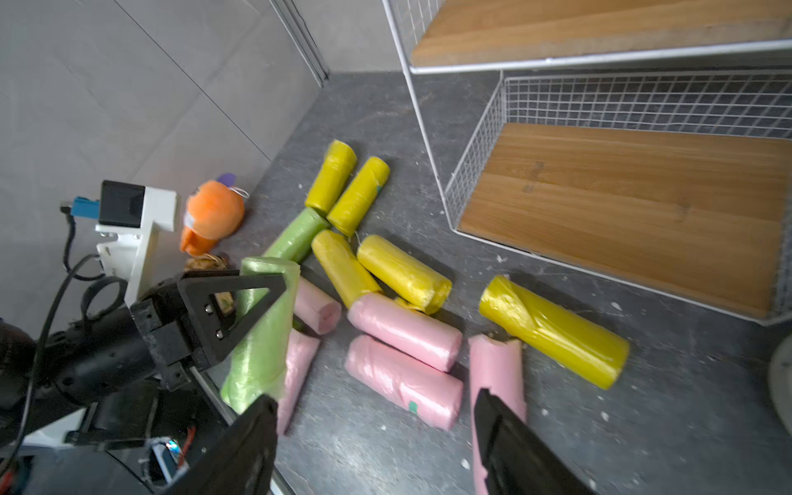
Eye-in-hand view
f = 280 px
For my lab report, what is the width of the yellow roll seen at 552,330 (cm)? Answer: Approx. 4.7 centimetres.
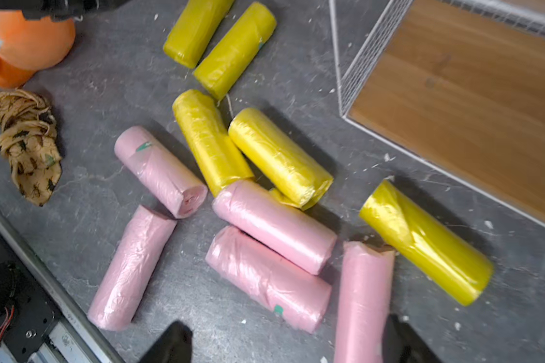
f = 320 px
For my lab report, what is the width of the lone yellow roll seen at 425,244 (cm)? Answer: Approx. 4.6 centimetres.
